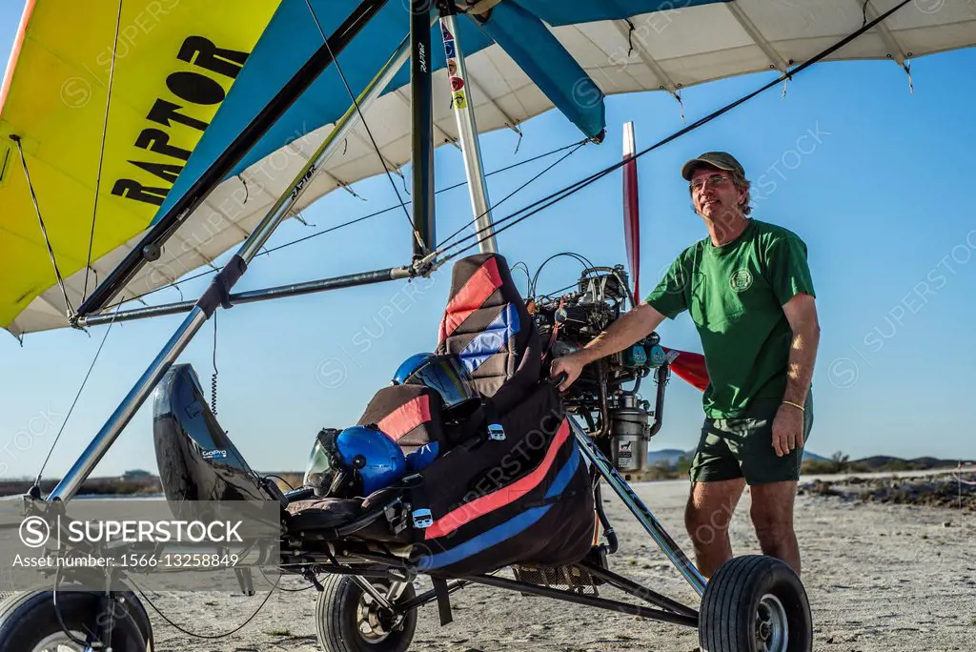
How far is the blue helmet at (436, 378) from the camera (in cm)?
330.5
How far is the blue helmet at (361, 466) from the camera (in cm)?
262.7
